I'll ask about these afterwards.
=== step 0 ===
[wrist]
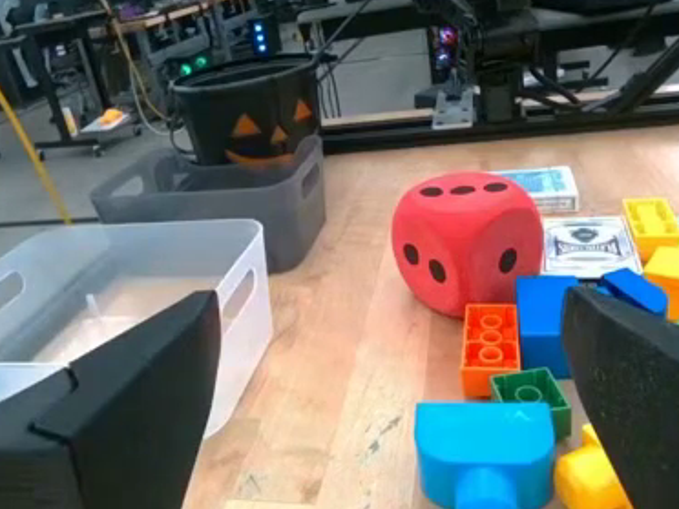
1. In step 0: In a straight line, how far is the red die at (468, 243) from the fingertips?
That's about 10.3 inches.
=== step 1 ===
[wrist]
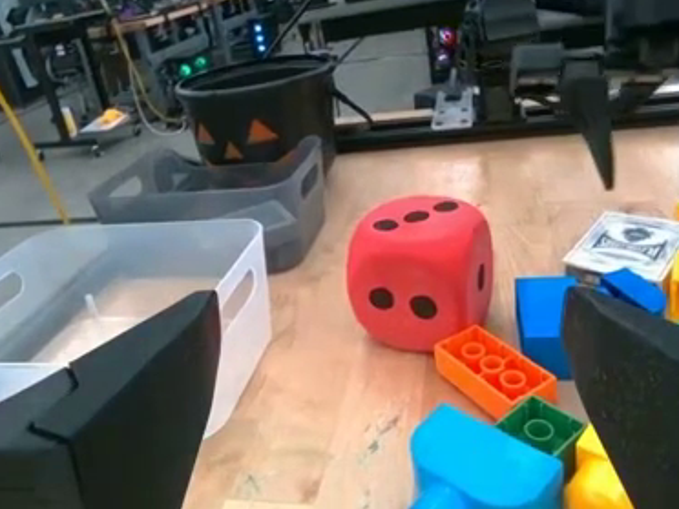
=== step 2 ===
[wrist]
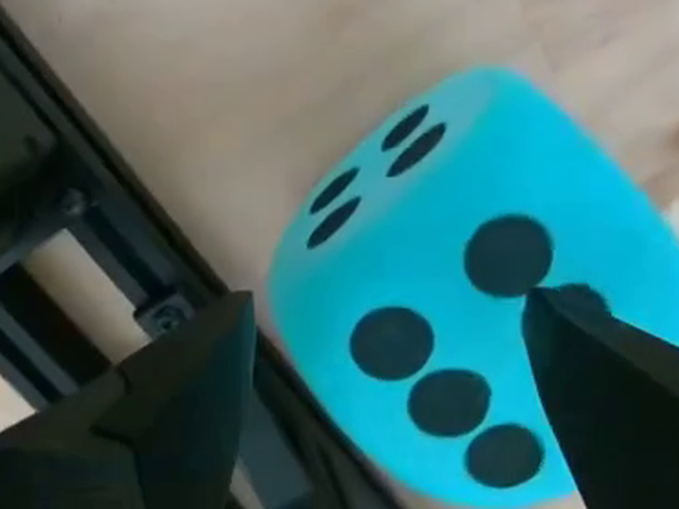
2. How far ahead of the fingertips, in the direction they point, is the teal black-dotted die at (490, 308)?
It's 0.6 inches.
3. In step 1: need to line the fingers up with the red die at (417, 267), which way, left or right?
Easy: right.
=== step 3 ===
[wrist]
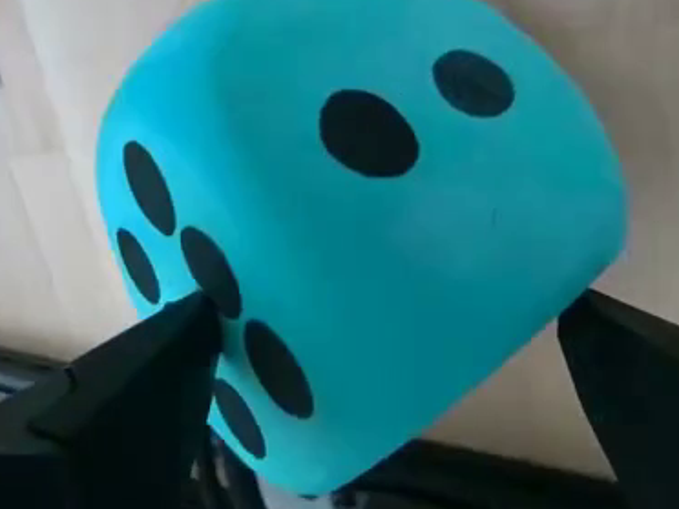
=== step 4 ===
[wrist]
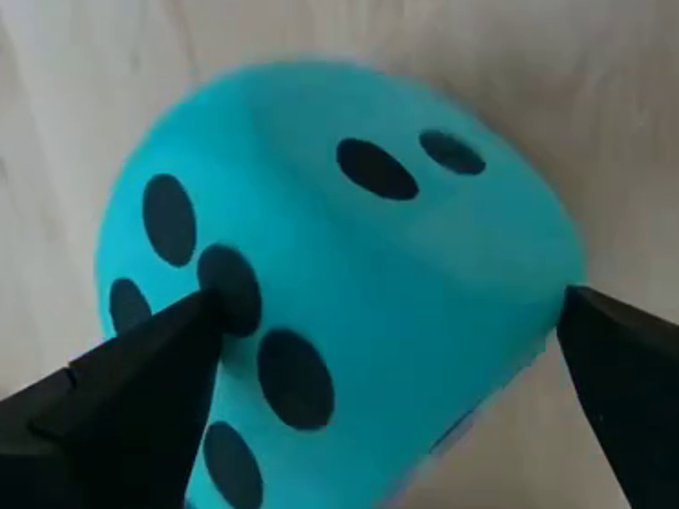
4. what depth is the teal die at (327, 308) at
Estimated at 3.4 inches.
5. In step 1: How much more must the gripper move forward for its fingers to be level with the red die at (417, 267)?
That'd be 8.7 inches.
